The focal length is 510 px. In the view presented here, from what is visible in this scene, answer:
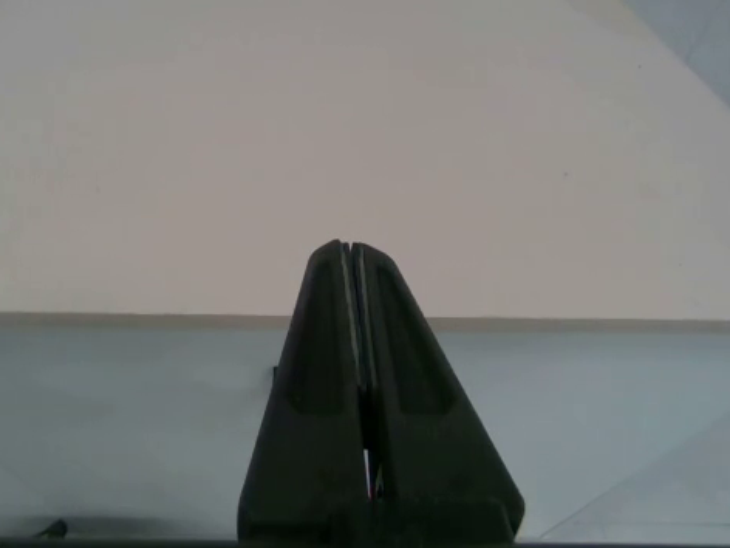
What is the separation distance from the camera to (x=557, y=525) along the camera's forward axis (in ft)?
3.082

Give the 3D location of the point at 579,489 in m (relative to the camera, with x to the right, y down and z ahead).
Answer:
(0.298, 0.304, 0.741)

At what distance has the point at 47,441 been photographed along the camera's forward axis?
53.2 centimetres

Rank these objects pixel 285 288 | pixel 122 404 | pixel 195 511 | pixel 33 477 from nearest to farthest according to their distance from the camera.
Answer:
pixel 285 288 < pixel 122 404 < pixel 33 477 < pixel 195 511

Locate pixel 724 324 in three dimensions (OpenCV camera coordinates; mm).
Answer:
(272, 38, 412)

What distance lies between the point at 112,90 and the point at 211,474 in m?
0.489

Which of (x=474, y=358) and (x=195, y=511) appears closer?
(x=474, y=358)

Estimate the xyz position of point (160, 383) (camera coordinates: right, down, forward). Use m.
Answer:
(-0.183, 0.097, 0.431)

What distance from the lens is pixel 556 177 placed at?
1.643ft

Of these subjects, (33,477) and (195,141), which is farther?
(33,477)

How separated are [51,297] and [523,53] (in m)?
0.617

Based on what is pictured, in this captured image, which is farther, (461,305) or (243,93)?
(243,93)

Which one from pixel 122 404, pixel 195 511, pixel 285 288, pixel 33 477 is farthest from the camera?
pixel 195 511

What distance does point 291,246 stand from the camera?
40.5cm

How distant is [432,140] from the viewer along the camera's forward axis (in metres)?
0.519

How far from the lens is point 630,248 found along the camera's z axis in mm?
447

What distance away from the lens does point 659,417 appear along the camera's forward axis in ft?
1.808

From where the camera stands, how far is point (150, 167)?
447 millimetres

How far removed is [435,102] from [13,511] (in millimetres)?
910

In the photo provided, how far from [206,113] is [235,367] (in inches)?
10.57

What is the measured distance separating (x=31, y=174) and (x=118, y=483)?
1.494 ft

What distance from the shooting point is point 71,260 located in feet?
1.212

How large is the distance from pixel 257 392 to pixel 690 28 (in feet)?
2.942
